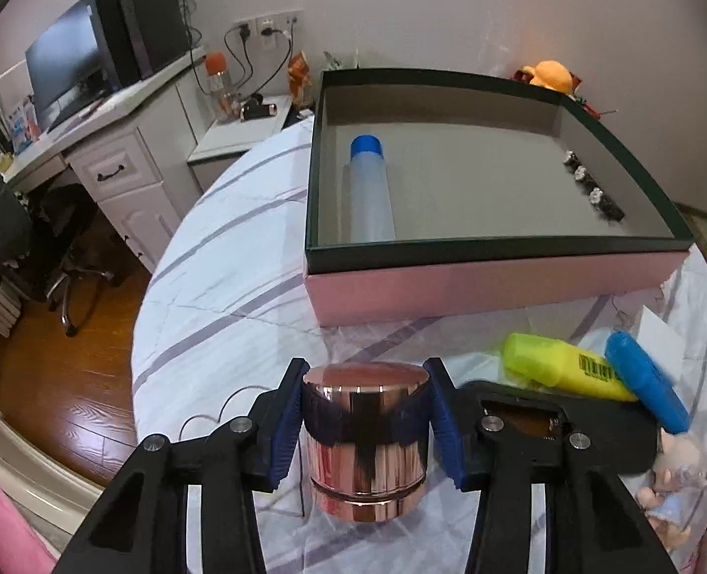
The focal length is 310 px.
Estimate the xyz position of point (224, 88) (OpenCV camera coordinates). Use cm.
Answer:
(-42.7, -64.6, 78.0)

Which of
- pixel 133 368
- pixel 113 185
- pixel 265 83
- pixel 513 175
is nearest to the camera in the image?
pixel 133 368

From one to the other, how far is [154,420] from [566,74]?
4.156 ft

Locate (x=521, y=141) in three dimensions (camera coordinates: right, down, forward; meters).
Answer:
(0.175, -0.153, 0.258)

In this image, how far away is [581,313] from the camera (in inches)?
6.09

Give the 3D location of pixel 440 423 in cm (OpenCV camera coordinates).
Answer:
(2.7, 4.3, 8.6)

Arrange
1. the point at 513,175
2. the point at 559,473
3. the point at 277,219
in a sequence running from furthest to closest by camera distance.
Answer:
the point at 513,175, the point at 277,219, the point at 559,473

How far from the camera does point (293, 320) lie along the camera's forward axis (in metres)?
0.160

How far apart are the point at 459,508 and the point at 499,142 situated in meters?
0.302

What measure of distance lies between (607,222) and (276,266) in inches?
10.71

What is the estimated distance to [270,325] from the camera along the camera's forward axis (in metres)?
0.159

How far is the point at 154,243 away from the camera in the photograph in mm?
863

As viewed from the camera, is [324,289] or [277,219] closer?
[324,289]

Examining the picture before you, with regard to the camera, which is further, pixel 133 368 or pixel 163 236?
pixel 163 236

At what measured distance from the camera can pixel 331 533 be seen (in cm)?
10.1

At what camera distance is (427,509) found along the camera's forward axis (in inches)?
4.14

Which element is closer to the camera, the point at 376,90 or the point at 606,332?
the point at 606,332

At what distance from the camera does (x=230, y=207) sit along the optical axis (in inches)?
8.44

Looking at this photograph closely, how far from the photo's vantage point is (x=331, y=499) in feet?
0.275

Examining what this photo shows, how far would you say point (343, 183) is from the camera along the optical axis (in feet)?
0.710

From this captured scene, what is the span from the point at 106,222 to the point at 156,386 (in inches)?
70.70

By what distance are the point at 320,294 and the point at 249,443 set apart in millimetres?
76

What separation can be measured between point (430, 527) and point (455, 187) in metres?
0.218
